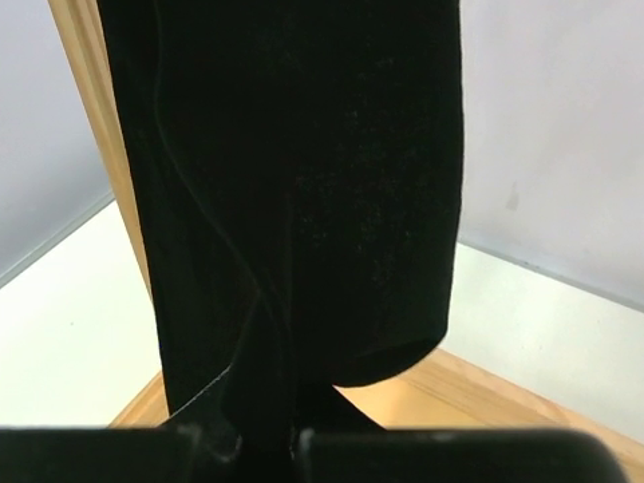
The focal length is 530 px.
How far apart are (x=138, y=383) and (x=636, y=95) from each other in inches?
19.40

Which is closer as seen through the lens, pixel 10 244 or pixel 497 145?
pixel 497 145

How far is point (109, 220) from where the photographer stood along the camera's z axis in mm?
629

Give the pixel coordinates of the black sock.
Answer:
(293,142)

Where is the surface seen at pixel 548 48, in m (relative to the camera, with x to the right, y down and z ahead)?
(0.189, -0.162, 0.461)

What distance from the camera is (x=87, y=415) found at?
1.452ft

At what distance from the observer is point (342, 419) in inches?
3.20

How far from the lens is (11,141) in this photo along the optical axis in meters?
0.579

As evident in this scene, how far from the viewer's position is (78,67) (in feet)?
0.738

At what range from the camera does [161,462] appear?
3.2 centimetres

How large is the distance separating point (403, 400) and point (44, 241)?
507 millimetres

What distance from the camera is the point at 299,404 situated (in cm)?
8.8

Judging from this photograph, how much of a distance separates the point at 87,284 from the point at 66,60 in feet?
0.889

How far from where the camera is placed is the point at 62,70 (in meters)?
0.605

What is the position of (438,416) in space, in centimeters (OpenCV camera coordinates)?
(9.8, 14.8, 44.4)

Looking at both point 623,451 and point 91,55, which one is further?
point 623,451

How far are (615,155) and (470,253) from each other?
16.8 cm

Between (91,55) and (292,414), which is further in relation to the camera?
(91,55)
